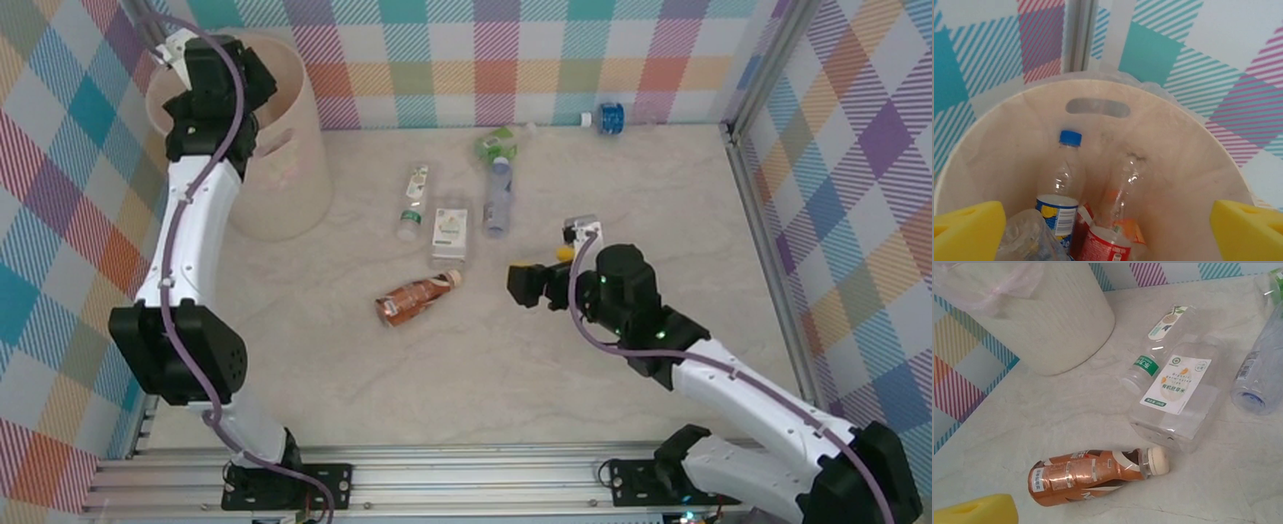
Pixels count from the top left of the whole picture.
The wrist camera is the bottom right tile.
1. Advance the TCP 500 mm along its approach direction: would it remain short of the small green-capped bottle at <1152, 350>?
no
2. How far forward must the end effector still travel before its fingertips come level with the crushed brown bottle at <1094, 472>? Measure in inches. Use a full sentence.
In the gripper's forward direction, the gap from the tips to the crushed brown bottle at <1094, 472> measures 7.1 in.
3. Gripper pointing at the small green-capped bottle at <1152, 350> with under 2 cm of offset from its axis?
no
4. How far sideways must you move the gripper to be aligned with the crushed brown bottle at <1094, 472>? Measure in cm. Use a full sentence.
Lining my fingers up with the crushed brown bottle at <1094, 472> takes a sideways move of 6.7 cm to the left.
